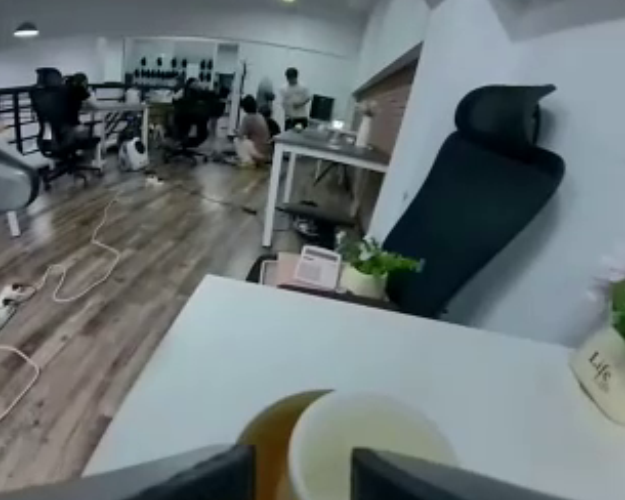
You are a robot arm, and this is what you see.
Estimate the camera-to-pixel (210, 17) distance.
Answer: 445.5 cm
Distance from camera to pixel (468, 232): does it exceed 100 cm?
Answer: No
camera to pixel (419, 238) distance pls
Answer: 85.2 cm
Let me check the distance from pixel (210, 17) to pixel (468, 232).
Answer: 573.9 cm
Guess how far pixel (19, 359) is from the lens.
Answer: 90.3 cm
